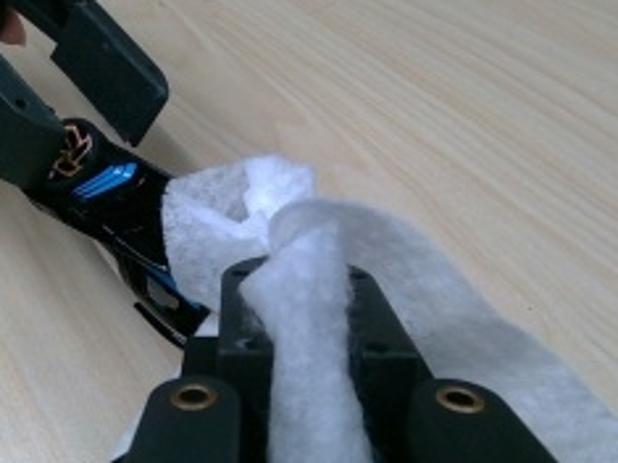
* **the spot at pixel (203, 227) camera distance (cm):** 10.6
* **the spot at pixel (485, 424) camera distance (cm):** 6.5
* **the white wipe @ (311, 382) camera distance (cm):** 7.5
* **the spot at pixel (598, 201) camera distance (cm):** 23.5
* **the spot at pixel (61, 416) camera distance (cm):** 16.4
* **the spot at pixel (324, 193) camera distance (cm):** 23.1
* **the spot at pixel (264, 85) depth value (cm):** 27.6
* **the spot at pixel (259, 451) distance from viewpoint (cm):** 7.3
